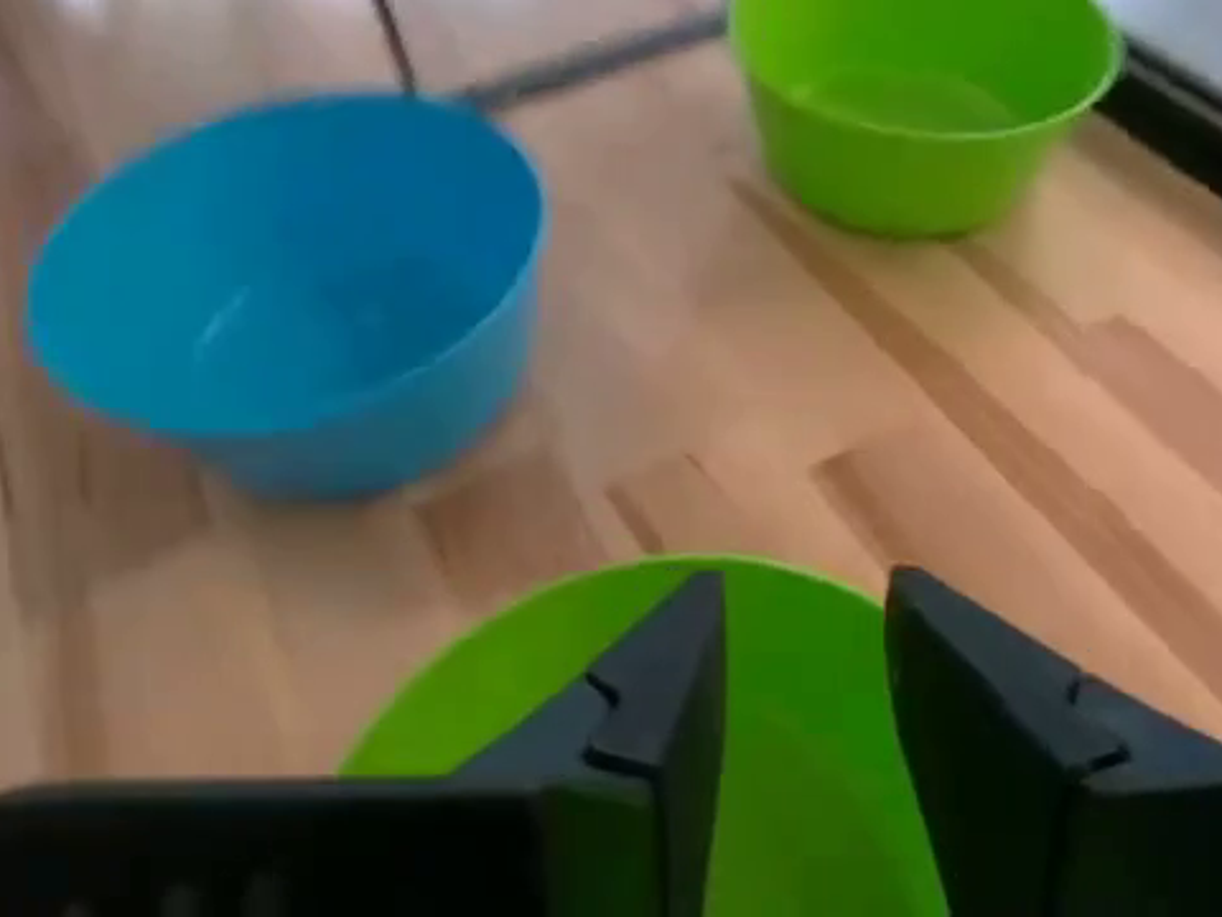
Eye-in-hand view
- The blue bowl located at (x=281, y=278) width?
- 11.6 centimeters
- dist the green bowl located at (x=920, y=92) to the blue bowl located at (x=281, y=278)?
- 23.1 centimeters
